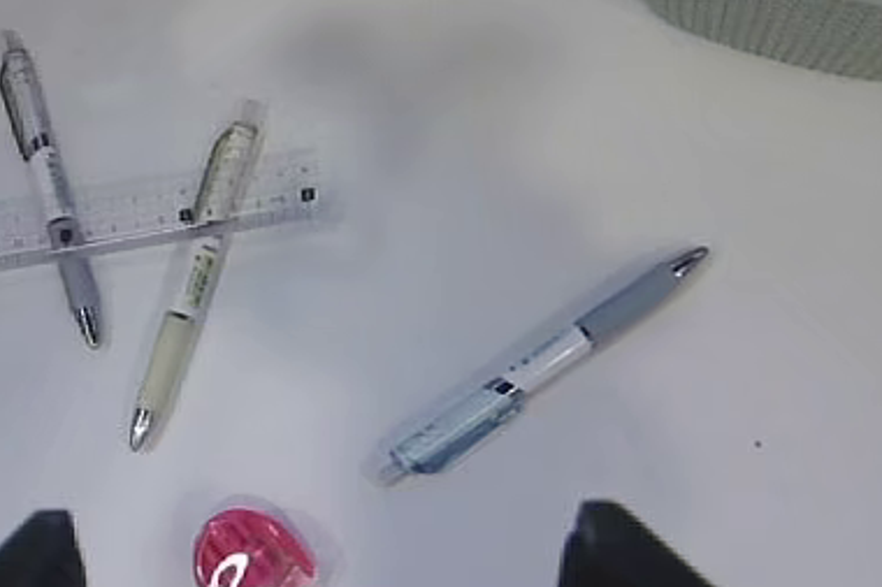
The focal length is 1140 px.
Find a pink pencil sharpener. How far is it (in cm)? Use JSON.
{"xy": [256, 569], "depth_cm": 40.4}
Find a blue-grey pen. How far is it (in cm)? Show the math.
Position in the image: (483, 407)
Edges: (383, 484), (687, 251)
Size in pixels = √((687 - 383)² + (484 - 251)²) = 383 px
True size ≈ 14.1 cm
Depth = focal length · true size / size in pixels = 1140 · 14.1 / 383 = 42.0 cm
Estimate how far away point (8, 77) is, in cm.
48.8
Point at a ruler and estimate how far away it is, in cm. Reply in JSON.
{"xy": [131, 214], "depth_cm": 46.3}
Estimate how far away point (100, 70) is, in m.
0.491
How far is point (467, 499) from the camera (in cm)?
41.5
